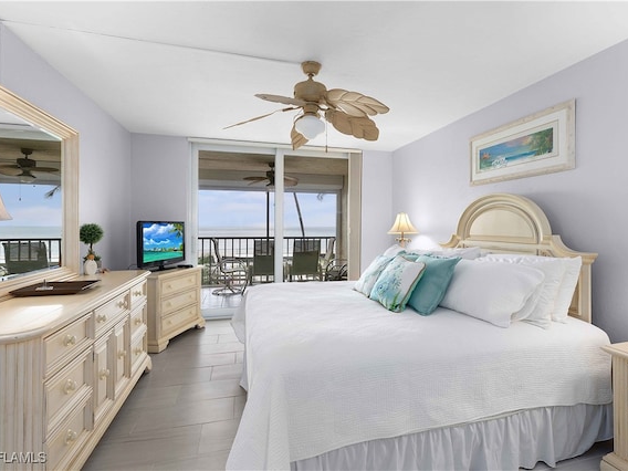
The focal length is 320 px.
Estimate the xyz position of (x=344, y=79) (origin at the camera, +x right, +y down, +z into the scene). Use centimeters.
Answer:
(24, -123, 254)

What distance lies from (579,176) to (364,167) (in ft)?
9.66

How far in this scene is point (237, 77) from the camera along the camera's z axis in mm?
2549

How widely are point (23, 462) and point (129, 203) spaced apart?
3368mm

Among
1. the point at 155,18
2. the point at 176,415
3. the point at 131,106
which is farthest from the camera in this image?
the point at 131,106

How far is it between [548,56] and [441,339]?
206 centimetres

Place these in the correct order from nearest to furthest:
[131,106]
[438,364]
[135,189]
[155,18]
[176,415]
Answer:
[438,364], [155,18], [176,415], [131,106], [135,189]

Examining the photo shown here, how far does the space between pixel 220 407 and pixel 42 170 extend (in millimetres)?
2008

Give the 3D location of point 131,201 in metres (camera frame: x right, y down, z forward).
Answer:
(-2.31, -0.43, 4.19)

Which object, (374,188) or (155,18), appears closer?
(155,18)

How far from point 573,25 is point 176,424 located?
133 inches

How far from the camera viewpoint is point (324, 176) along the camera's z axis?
5.08 m

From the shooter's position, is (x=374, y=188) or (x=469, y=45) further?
(x=374, y=188)

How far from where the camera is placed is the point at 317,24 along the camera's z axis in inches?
73.0

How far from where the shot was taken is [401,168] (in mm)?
4680

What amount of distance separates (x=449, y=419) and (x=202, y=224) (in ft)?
13.0

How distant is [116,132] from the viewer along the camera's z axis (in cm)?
370

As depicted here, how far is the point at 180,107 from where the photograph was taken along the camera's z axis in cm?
324

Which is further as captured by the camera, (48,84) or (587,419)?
(48,84)

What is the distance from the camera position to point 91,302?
68.4 inches

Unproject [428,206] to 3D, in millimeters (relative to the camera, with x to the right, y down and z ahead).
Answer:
(1435, -367, 4015)

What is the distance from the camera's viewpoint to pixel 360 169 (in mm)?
4870

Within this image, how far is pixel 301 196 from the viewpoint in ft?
16.1
